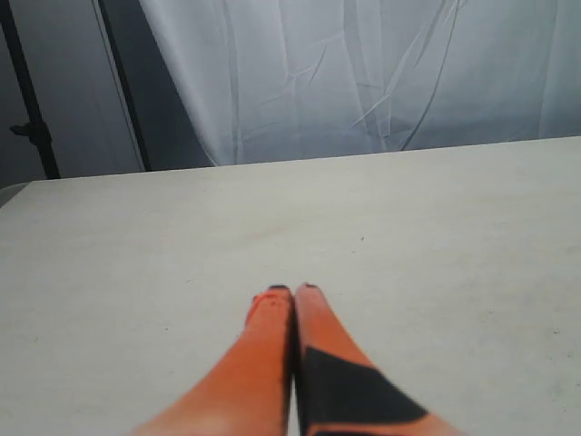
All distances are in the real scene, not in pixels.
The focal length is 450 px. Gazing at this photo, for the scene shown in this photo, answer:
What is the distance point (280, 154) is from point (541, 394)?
0.575 metres

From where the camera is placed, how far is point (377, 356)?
13.69 inches

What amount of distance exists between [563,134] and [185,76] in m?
0.648

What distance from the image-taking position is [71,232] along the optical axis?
56.7cm

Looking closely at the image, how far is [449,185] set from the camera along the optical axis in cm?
58.0

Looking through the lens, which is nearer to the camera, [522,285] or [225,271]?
[522,285]

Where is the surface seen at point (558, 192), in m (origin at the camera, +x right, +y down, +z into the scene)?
(0.323, -0.007, 0.541)

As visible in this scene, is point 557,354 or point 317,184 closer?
point 557,354

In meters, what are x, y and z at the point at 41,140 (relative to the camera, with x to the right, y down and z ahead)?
(-0.424, -0.099, 0.773)

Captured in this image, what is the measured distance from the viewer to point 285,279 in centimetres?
44.2

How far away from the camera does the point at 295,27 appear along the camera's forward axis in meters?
0.709

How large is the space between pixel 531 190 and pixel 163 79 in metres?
0.794

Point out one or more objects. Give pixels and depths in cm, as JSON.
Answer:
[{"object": "dark stand", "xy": [27, 101], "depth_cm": 74.8}]

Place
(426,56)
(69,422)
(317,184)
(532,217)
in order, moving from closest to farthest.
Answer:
1. (69,422)
2. (532,217)
3. (317,184)
4. (426,56)

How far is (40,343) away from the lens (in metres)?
0.395

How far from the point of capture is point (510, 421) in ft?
0.956

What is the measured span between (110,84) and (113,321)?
0.771 metres

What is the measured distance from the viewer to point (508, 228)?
48.3 cm
